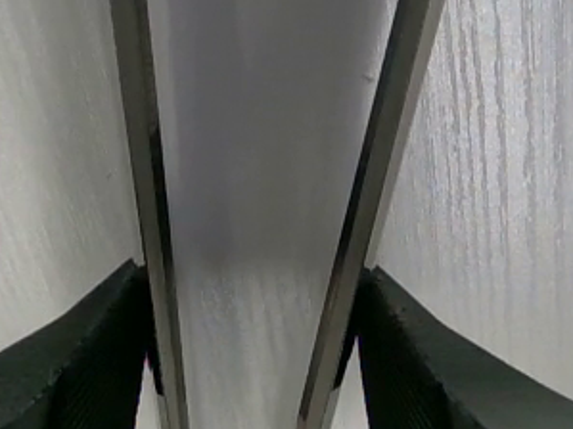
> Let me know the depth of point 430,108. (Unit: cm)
I'd say 13.9 centimeters.
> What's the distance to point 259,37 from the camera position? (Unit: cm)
I'd say 13.3 centimeters.
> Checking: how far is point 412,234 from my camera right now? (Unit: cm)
Roughly 15.0 centimeters from the viewpoint.
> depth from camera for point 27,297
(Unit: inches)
The depth is 6.2 inches.
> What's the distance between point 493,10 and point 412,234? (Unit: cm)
I get 4.5 centimeters.
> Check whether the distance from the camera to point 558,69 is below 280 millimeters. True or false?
True
